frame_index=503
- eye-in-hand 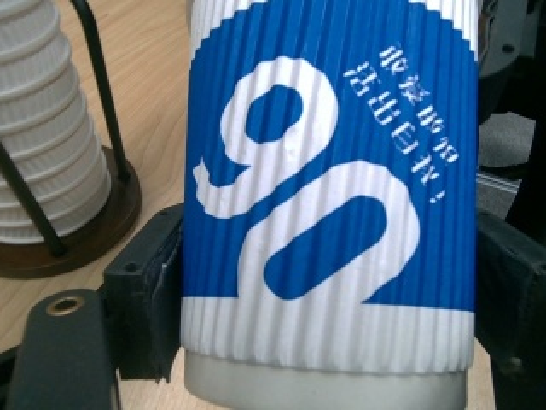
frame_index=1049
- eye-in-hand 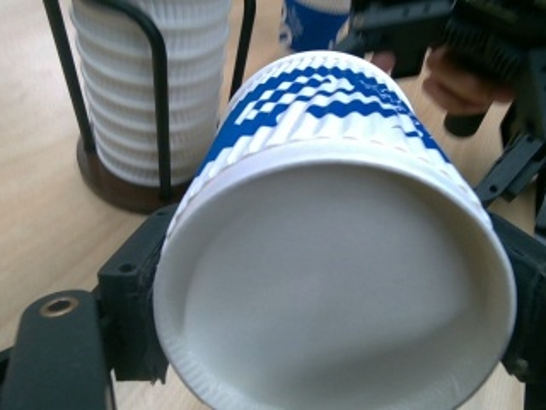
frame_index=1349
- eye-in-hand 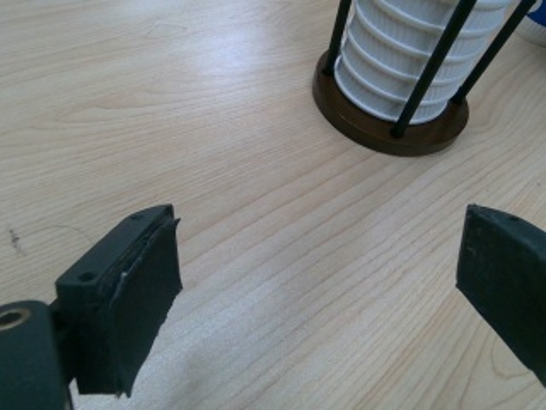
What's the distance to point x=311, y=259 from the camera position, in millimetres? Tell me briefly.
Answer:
That's 180 mm.
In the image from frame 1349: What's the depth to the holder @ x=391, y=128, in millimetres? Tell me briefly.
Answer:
It's about 223 mm away.
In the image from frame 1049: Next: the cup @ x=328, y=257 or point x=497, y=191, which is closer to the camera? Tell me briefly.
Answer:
The cup @ x=328, y=257, it seems.
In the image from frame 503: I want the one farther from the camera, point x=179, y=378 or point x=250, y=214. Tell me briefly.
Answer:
That's point x=179, y=378.
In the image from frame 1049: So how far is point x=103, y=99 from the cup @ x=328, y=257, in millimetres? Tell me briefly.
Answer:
~178 mm
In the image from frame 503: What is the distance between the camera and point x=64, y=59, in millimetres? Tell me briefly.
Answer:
About 167 mm from the camera.
